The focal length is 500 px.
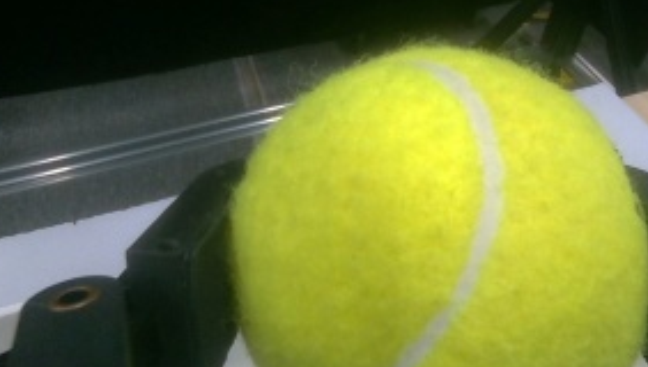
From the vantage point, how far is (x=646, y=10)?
3.688 feet

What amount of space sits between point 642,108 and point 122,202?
1034 mm

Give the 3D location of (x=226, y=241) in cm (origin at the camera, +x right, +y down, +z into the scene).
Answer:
(-1.5, 0.9, 7.9)

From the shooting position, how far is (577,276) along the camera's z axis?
58mm

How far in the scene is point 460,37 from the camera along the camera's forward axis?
1482mm

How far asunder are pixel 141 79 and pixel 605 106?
1235 millimetres

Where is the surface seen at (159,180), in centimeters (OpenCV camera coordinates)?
(-36.6, -1.0, 117.5)

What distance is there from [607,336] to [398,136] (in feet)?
0.120

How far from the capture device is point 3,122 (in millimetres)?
1276

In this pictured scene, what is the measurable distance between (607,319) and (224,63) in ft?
4.594

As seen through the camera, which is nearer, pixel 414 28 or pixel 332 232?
pixel 332 232

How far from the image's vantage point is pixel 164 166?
119.8cm

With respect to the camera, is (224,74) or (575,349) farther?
(224,74)

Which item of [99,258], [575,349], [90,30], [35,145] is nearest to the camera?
[575,349]

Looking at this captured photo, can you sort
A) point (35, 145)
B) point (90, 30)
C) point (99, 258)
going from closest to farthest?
point (99, 258)
point (90, 30)
point (35, 145)

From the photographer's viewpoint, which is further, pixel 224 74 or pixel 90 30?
pixel 224 74

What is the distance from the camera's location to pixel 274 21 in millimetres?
1187

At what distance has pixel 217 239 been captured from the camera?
0.076 meters

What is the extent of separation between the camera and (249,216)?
7.5 cm

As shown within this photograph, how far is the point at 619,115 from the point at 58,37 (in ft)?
3.564

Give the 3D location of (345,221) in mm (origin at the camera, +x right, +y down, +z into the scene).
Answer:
(3, 5, 63)

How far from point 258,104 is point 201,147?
18.4 centimetres

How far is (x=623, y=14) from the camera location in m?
1.179
